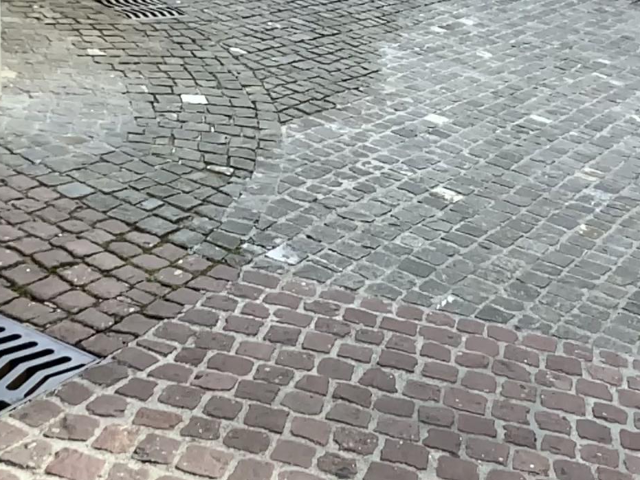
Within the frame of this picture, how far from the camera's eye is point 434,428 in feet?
8.65

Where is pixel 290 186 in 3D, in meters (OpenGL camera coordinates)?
(-0.11, 0.20, -4.03)

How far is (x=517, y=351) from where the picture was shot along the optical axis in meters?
3.09

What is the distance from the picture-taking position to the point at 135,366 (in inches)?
106

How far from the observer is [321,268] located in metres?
3.43

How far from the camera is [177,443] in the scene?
241 cm

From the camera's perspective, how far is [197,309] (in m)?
3.04

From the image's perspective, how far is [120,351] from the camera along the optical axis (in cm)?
276

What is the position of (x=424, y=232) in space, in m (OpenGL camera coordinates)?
(0.37, 0.03, -3.84)

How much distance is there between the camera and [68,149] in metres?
4.00

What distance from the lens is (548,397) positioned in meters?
2.87
